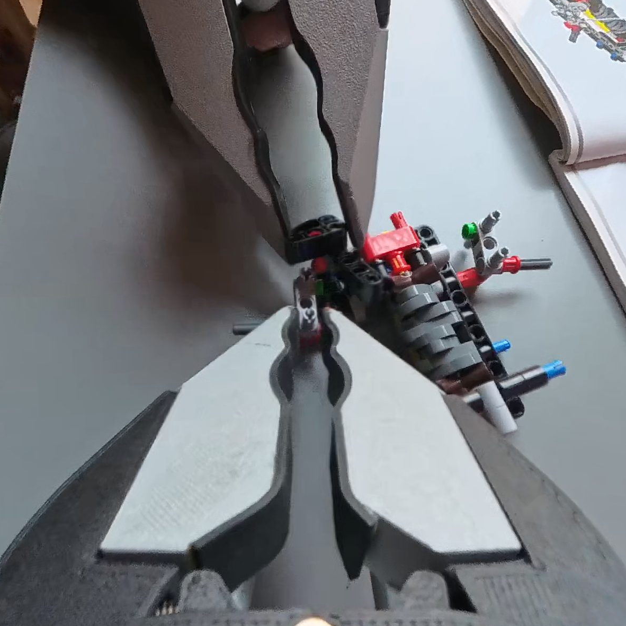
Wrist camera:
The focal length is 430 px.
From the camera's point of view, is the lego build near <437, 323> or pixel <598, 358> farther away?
pixel <598, 358>
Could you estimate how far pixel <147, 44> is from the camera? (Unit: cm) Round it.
14 centimeters
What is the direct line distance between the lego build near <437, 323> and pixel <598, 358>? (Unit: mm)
89 millimeters
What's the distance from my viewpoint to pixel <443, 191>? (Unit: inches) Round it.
8 inches
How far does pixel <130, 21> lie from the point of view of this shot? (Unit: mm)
138 millimeters
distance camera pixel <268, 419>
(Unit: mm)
87 millimeters
